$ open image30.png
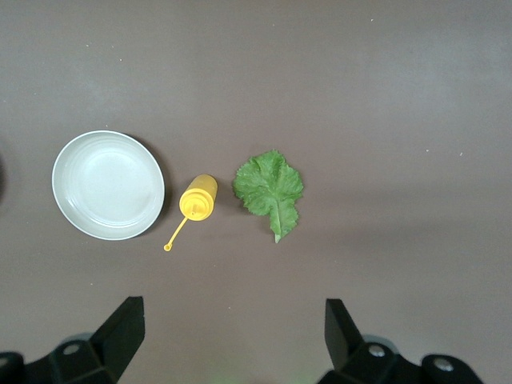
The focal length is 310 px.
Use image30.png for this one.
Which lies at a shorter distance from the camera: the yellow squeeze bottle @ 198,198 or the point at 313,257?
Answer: The yellow squeeze bottle @ 198,198 is nearer the lens.
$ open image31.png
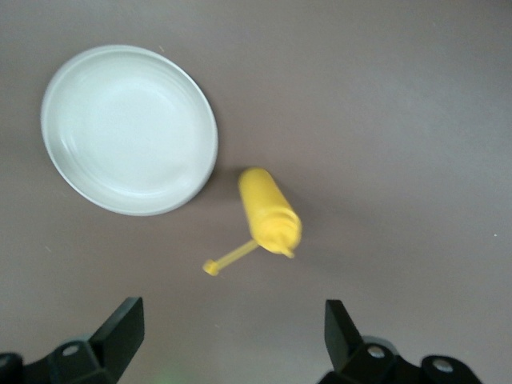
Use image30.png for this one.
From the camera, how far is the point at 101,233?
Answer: Approximately 57 centimeters.
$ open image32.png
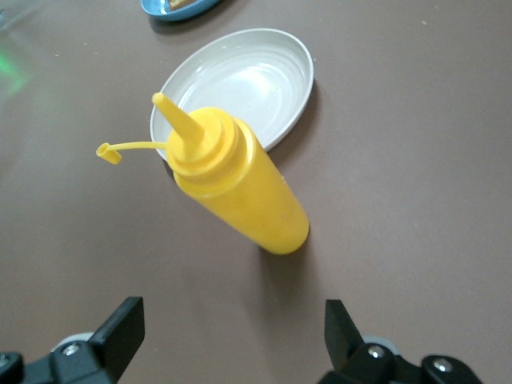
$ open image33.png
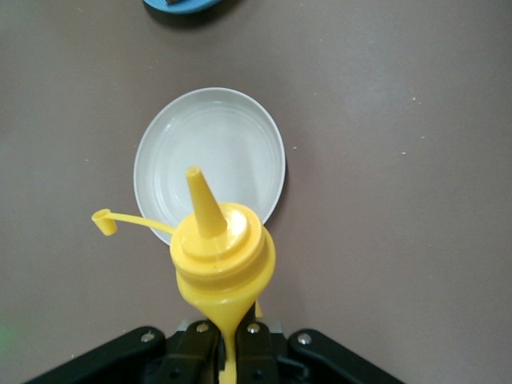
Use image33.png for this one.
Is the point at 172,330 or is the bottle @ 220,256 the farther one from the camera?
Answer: That would be the point at 172,330.
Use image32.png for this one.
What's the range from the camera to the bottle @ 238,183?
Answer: 15 centimeters from the camera.
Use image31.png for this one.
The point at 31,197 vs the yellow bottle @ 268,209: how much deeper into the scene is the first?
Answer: 10 centimeters, approximately.
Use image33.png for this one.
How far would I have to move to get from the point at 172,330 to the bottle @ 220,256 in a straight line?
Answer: Somewhere around 32 centimeters.
